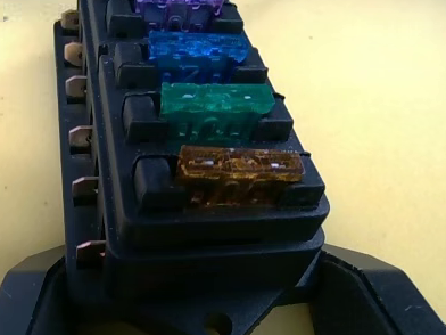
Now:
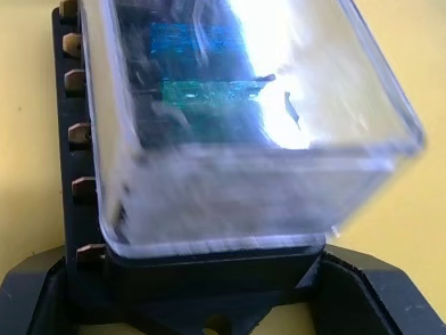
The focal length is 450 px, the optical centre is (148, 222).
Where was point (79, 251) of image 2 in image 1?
on the gripper
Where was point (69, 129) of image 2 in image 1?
on the gripper
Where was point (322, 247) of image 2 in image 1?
on the gripper
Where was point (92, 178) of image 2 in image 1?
on the gripper
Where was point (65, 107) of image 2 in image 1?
on the gripper
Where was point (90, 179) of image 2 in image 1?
on the gripper
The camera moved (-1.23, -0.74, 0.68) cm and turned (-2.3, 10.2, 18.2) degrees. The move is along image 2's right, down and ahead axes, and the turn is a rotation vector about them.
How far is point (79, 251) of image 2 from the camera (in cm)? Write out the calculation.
In image 1: it moves with the camera, so can't triangulate
Estimated depth ≈ 8.2 cm
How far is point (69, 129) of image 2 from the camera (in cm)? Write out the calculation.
In image 1: it moves with the camera, so can't triangulate
Estimated depth ≈ 9.7 cm
